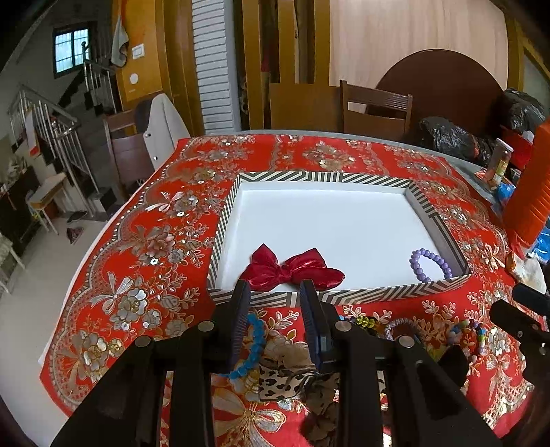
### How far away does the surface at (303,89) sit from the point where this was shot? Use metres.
0.894 m.

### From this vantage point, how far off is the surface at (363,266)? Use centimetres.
24.9 cm.

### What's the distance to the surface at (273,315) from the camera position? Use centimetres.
20.9 cm.

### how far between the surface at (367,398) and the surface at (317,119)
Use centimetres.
110.6 cm.

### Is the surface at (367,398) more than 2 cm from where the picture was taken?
Yes.

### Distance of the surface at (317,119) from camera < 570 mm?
No.

